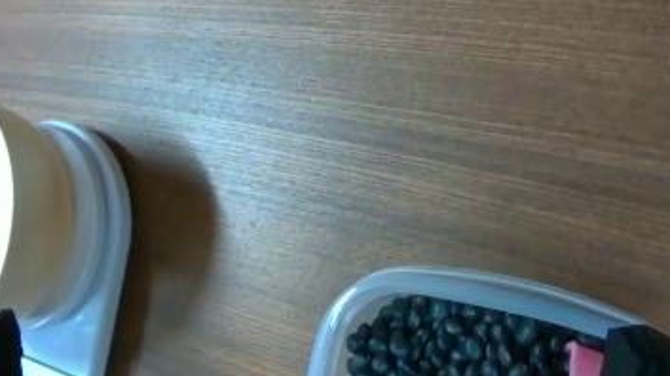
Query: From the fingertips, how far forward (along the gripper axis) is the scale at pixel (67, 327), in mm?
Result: 237
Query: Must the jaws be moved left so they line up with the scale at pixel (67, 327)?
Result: Yes
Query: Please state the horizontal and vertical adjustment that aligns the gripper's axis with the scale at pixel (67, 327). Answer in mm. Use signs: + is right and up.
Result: -167, -214
